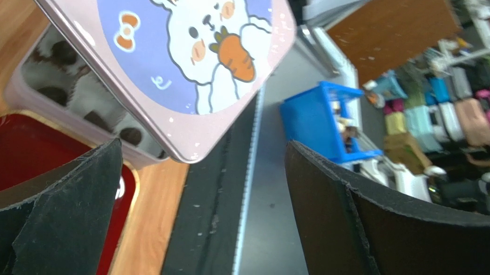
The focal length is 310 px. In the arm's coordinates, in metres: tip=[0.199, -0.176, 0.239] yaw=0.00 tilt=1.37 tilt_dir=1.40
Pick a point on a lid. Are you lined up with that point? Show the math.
Lid: at (182, 30)
Where the gripper would land if it went straight down: (58, 199)
Offset right in the picture ≈ 0.007 m
Offset up in the picture ≈ 0.097 m
Picture right, in the arm's axes = (cos(yaw), sin(yaw)) = (cos(0.00), sin(0.00)) = (1.000, 0.000)
Picture up, in the arm's axes = (-sin(yaw), cos(yaw)) = (0.000, 1.000)
Move = offset right * picture right + offset up * picture up = 0.007 * (1.000, 0.000) + 0.097 * (0.000, 1.000) = (0.007, 0.097) m
New position = tip + move = (0.199, -0.176) + (0.007, 0.097) = (0.206, -0.079) m
Length of the move = sqrt(0.007^2 + 0.097^2) = 0.097 m
Lined up (within 0.02 m)? 0.097 >= 0.02, so no
